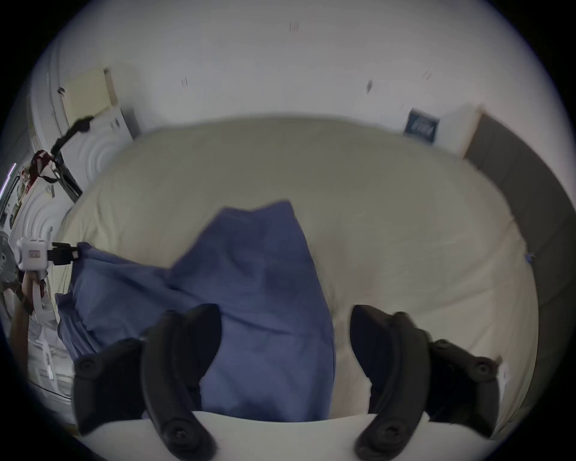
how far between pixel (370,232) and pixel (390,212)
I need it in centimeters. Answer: Roughly 7.4cm.
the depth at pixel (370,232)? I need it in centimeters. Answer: It's roughly 25.6cm from the lens.
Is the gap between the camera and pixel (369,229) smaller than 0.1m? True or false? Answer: False.
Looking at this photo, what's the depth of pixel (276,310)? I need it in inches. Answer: Depth: 7.2in.
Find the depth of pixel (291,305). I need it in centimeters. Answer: It's 18.5cm away.
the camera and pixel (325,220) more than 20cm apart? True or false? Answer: True.
